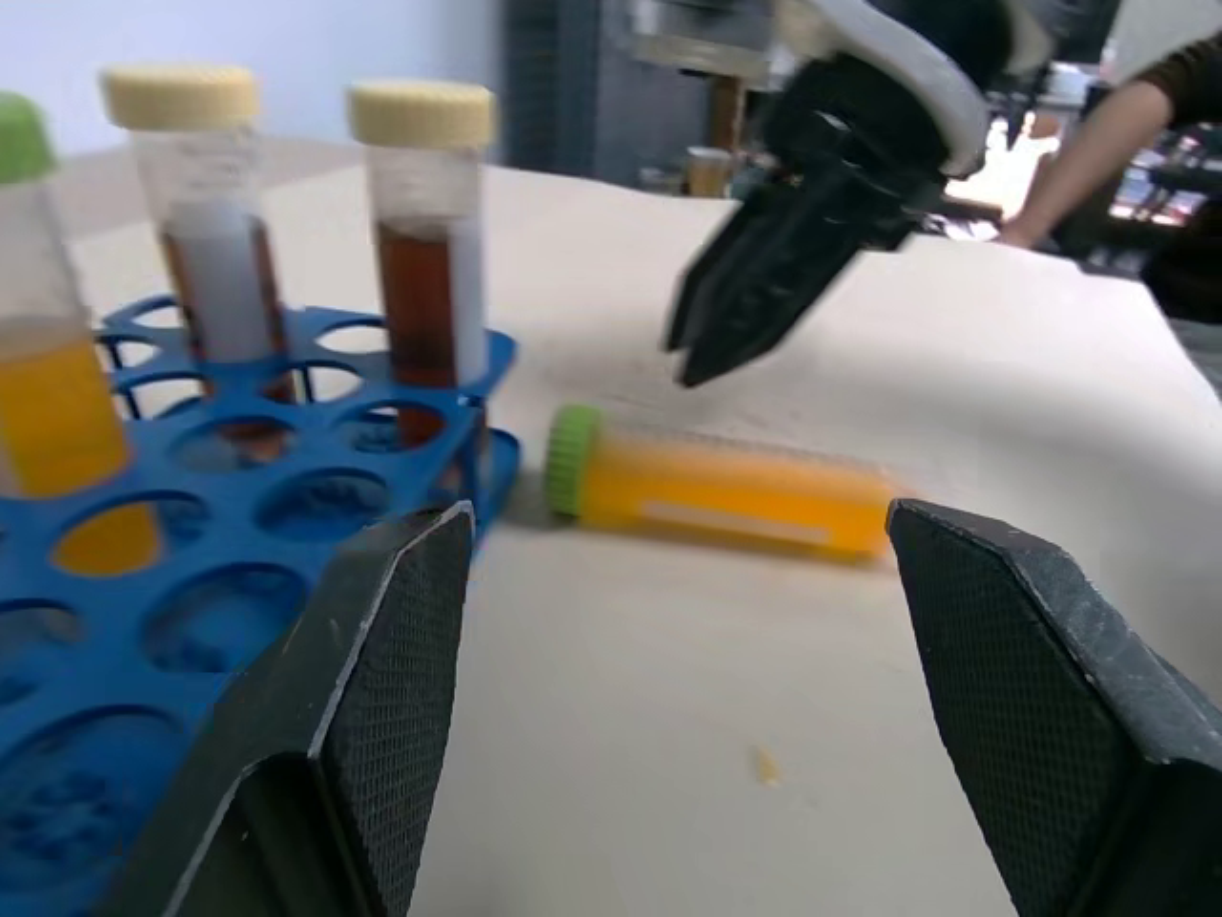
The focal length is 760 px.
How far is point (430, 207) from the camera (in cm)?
18.5
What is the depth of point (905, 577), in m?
0.098
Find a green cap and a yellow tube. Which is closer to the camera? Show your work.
Green cap: pixel (27, 157), depth ≈ 13.3 cm
Yellow tube: pixel (617, 476), depth ≈ 22.3 cm
Depths: 13.3 < 22.3
Closer: green cap
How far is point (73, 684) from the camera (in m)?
0.115
